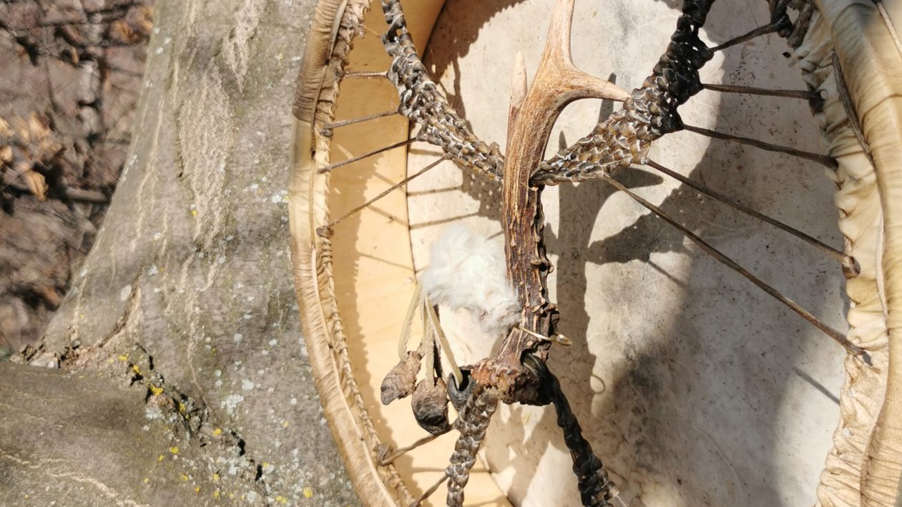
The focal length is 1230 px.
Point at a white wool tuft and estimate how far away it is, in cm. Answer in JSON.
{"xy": [471, 278], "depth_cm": 65.1}
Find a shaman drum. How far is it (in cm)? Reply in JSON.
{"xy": [626, 238], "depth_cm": 65.8}
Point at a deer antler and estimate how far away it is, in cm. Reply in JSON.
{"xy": [526, 197], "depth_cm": 60.6}
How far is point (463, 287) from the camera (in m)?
0.654
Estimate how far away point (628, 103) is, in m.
0.550
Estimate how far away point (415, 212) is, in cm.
80.6
